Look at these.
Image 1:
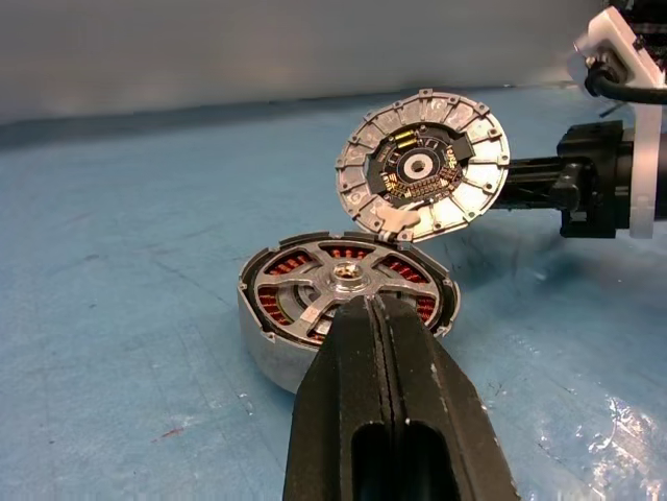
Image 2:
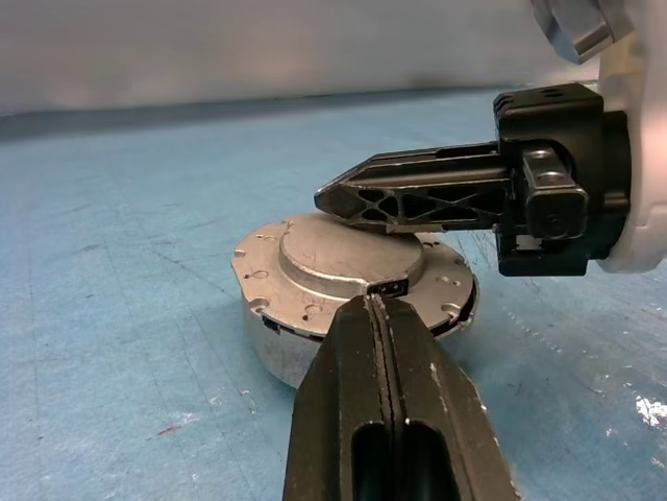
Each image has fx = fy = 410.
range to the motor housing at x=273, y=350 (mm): 135
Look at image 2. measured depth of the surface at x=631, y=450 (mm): 141
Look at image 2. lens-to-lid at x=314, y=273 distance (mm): 128
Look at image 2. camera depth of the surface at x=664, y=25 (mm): 97
